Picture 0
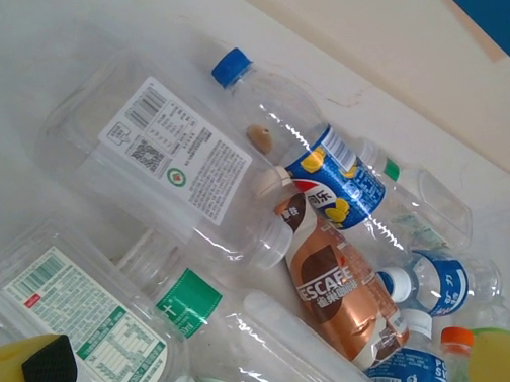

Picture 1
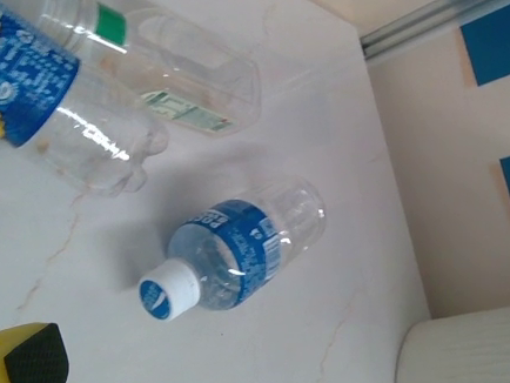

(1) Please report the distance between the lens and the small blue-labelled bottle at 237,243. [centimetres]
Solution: 28.4 cm
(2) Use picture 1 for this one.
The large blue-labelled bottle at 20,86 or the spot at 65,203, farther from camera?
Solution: The spot at 65,203
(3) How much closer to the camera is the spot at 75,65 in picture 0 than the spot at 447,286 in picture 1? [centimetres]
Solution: 39.9 cm
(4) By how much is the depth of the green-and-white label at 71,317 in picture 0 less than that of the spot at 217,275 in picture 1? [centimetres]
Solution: 11.5 cm
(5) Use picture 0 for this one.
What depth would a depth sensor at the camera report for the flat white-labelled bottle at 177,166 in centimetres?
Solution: 23.8 cm
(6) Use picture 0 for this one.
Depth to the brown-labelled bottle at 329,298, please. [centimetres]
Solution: 28.3 cm
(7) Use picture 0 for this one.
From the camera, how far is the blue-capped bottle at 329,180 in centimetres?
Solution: 31.9 cm
